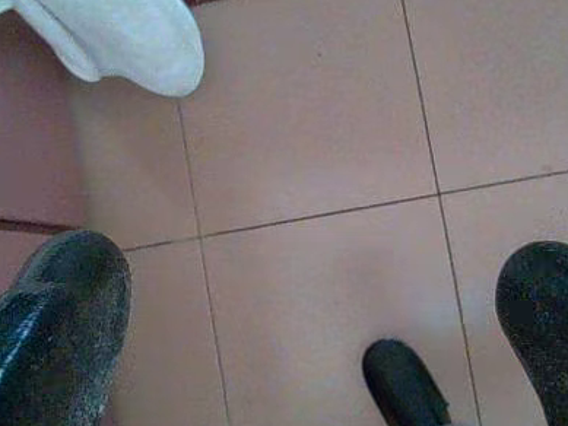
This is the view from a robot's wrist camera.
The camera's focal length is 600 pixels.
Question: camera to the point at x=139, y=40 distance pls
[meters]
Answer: ~0.585 m

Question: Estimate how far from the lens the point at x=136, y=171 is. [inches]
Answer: ~29.5 in

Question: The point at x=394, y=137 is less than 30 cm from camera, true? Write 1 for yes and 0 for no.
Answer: 0

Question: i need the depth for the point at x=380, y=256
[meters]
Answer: ~0.701 m

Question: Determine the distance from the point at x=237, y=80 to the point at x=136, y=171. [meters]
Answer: ~0.169 m

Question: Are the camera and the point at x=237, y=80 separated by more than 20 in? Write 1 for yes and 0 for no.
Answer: 1

